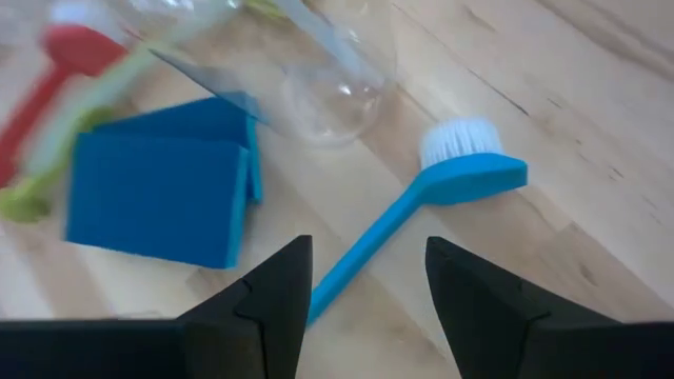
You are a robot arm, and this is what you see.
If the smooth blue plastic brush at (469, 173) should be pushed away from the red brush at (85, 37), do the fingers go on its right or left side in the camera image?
Left
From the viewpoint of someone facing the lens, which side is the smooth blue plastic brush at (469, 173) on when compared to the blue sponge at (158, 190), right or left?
Left
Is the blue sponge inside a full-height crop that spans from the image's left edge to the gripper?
Yes
